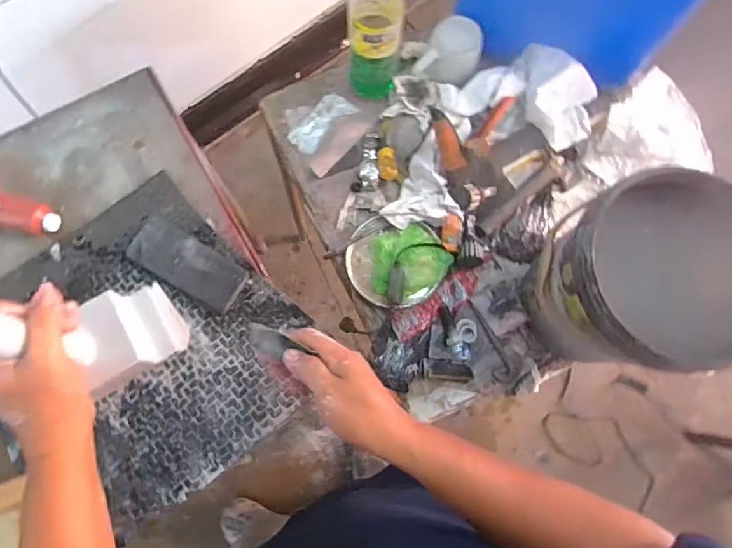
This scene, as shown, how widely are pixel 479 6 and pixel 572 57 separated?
189 mm

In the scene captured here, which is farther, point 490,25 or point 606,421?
point 606,421

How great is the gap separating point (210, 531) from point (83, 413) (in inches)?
48.35

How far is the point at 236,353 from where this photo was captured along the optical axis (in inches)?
21.79

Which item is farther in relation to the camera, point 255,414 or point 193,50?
point 193,50

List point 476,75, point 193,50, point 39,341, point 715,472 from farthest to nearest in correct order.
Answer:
1. point 715,472
2. point 193,50
3. point 476,75
4. point 39,341

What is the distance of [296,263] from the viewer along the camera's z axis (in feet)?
4.991

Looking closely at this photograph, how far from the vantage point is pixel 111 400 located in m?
0.535

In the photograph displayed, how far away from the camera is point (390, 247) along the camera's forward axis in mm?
755

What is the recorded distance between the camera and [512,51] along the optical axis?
87.0 centimetres

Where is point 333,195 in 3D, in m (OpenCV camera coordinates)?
(-0.055, -0.129, 0.798)

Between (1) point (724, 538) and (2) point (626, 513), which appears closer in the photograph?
(2) point (626, 513)

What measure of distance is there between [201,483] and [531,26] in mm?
843

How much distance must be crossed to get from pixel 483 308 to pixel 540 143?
10.76 inches

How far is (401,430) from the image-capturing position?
413 millimetres

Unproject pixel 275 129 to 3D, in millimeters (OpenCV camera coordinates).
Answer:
(-156, -246, 822)

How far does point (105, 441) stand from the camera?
20.59 inches

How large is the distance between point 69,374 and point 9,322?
0.059m

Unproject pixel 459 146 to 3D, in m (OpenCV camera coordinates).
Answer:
(0.139, -0.191, 0.736)

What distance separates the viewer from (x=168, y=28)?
1.001 m

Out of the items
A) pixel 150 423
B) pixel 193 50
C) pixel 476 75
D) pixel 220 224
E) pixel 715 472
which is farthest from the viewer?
pixel 715 472

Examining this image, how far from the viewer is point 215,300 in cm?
55.1

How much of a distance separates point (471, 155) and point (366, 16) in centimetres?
25.2
